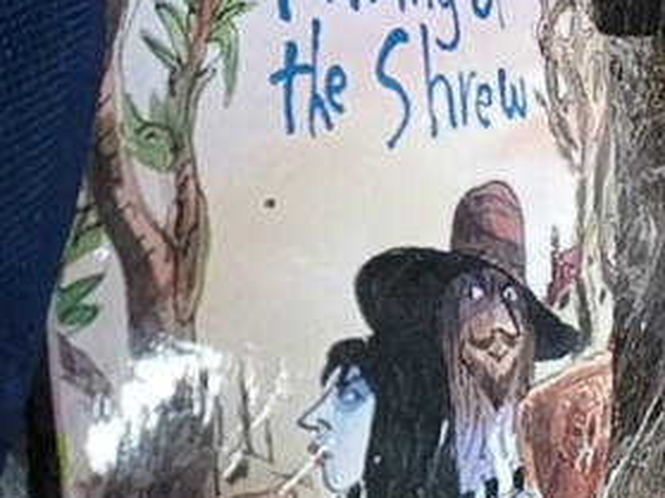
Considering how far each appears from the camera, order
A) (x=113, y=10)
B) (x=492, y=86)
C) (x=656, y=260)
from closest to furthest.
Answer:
(x=113, y=10) → (x=492, y=86) → (x=656, y=260)

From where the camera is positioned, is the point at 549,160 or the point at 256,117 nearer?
the point at 256,117

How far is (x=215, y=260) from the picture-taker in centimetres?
10.3

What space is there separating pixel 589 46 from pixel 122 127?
121 millimetres

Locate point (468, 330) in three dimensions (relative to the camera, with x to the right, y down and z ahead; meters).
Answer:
(0.024, 0.014, 0.142)

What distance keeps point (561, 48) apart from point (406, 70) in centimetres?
5.3

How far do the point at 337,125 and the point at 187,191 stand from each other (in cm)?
2.8

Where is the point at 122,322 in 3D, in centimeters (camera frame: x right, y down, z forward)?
(-2.4, 0.9, 9.3)

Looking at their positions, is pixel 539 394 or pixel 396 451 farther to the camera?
pixel 539 394

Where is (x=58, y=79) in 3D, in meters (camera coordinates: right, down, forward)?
(-0.027, -0.017, 0.076)

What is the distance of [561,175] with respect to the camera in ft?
0.536

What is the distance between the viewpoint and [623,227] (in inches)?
8.60

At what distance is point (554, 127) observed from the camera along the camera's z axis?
16.1cm

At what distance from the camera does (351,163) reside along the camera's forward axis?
0.119m

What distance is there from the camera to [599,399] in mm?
182

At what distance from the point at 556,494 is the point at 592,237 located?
0.057 m

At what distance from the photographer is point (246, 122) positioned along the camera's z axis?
10.5cm

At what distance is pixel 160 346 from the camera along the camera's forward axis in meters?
0.097

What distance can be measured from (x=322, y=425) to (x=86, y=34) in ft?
0.217

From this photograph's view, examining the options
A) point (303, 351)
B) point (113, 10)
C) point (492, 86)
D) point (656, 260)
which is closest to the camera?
point (113, 10)

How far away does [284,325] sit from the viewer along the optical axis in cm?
11.2

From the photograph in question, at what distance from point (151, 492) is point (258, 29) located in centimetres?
6.1

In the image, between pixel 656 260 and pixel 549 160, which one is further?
pixel 656 260
